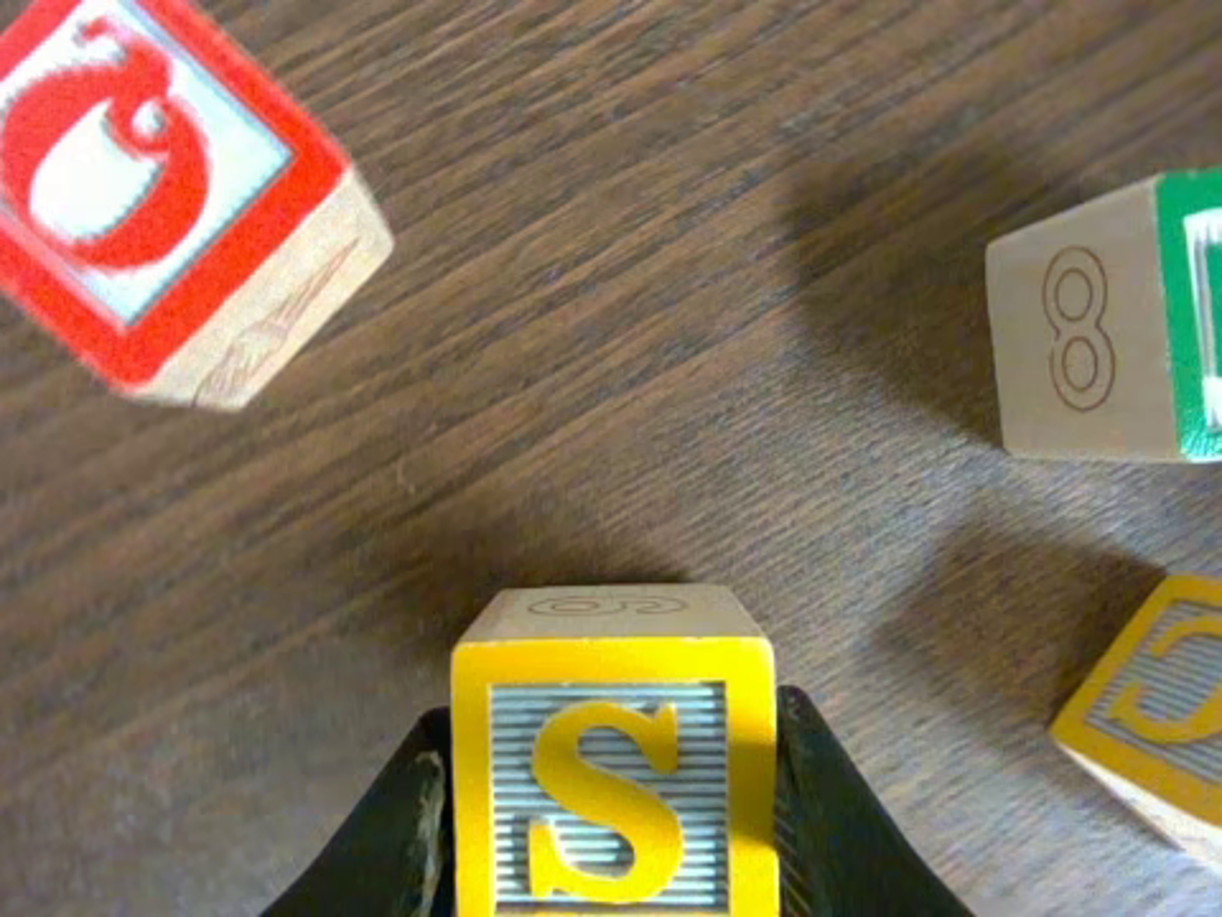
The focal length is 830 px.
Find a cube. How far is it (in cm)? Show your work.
Position in the image: (614, 676)
Endpoints: (454, 751), (775, 751)
Span in pixels = 775 − 454 = 321 px
Physical span ≈ 3.0 cm
Depth = focal length × physical span / span in pixels = 830 × 3.0 / 321 = 7.8 cm
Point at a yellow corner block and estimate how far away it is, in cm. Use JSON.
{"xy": [1197, 701], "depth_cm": 10.0}
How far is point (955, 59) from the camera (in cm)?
11.4
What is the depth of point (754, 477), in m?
0.11
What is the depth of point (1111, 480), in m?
0.12
